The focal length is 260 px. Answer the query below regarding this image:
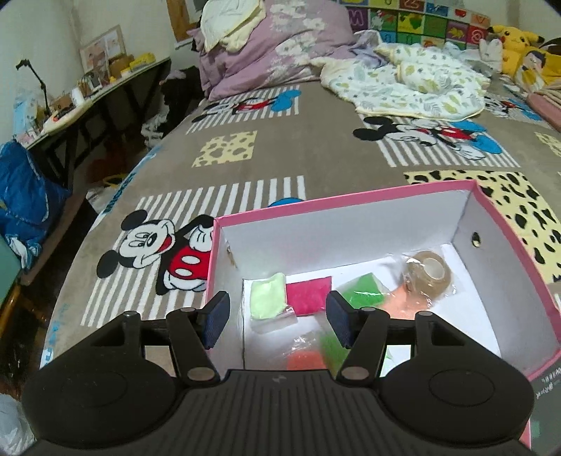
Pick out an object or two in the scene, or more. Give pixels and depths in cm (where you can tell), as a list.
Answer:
- leaf-print quilt (403, 87): 63.7 cm
- pale green clay bag (267, 296): 27.2 cm
- pink cardboard box (350, 201): 23.5 cm
- cluttered desk (87, 94)
- magenta bag (308, 294): 26.5 cm

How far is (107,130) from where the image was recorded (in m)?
1.500

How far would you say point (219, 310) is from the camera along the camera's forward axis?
11.9 cm

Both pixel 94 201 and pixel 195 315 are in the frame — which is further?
pixel 94 201

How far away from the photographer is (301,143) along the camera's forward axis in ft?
1.738

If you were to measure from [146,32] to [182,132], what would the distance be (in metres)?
1.138

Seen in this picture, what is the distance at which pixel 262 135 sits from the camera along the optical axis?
589 millimetres

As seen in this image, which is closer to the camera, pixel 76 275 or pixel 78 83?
pixel 76 275

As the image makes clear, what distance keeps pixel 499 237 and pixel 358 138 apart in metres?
0.382

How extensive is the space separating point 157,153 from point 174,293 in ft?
1.631

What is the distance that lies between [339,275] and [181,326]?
23.6cm

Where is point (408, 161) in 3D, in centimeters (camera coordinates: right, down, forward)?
(24.1, -13.4, 43.2)

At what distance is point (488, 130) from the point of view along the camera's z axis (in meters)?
0.487

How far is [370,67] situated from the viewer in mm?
764

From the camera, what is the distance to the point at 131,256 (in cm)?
37.4

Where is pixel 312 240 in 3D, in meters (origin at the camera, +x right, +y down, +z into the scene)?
(0.035, 0.007, 0.267)

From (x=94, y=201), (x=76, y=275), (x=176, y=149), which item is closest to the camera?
(x=76, y=275)

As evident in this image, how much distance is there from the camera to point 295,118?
2.076ft
